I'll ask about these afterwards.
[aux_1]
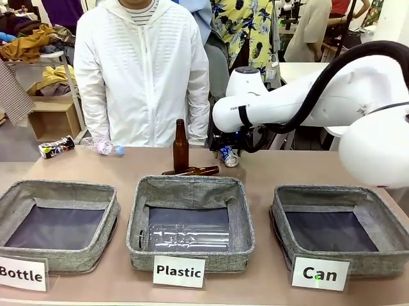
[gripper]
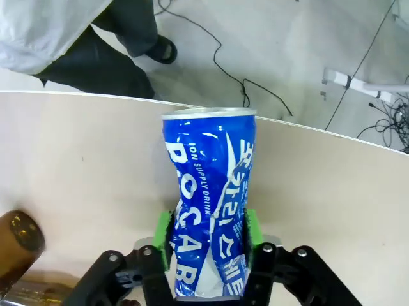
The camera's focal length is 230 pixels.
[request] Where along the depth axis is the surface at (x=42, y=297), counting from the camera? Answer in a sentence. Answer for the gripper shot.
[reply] The surface at (x=42, y=297) lies at roughly 15.5 cm from the camera.
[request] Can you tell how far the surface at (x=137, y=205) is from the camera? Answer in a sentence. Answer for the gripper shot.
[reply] The surface at (x=137, y=205) is at a depth of 17.1 cm.
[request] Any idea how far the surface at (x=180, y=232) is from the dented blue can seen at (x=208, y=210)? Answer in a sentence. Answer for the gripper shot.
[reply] The surface at (x=180, y=232) and the dented blue can seen at (x=208, y=210) are 2.2 cm apart.
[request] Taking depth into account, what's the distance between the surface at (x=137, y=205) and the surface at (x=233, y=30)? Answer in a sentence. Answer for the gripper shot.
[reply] The distance of the surface at (x=137, y=205) from the surface at (x=233, y=30) is about 100.5 cm.
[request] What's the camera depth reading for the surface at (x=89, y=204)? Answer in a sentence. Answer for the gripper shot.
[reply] From the look of it, the surface at (x=89, y=204) is 17.1 cm from the camera.
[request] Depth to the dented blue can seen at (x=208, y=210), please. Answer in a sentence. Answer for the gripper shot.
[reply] The dented blue can seen at (x=208, y=210) appears at a camera distance of 11.3 cm.
